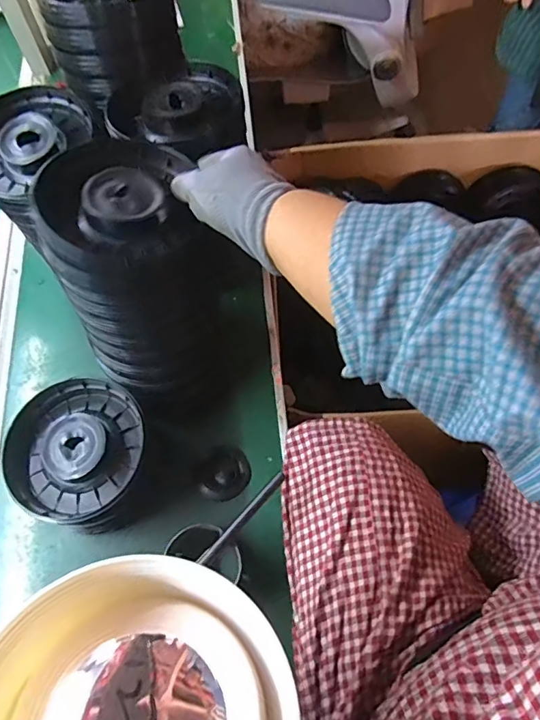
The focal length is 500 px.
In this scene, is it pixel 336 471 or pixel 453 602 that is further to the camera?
pixel 336 471

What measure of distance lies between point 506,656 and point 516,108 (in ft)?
3.597

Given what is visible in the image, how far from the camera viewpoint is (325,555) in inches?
17.97

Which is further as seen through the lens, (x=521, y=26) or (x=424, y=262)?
(x=521, y=26)

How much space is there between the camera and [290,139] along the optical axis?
1.628 m

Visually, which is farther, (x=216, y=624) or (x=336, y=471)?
(x=336, y=471)

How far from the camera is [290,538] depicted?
494 millimetres

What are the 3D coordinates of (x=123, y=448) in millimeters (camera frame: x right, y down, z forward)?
(-146, 88, 493)

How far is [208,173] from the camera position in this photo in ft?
1.268

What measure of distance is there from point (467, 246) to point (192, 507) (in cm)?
40.7

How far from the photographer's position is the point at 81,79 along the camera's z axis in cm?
57.4

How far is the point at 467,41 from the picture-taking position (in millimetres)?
2057

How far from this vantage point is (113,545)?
0.530 meters

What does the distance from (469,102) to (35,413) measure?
7.704 feet

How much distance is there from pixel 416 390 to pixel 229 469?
1.048ft

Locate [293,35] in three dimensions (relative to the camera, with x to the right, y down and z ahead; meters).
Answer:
(0.054, -0.736, 1.157)

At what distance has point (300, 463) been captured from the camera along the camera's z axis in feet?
1.739

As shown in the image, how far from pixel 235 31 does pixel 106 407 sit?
0.737 metres

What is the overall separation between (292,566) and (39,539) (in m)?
0.273

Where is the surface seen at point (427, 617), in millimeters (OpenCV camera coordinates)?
(133, 219, 416)

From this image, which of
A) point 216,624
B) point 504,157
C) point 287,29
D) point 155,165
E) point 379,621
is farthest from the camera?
point 287,29

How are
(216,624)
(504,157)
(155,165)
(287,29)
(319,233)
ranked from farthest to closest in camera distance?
(287,29) → (504,157) → (155,165) → (319,233) → (216,624)

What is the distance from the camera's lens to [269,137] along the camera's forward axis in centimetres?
161.3
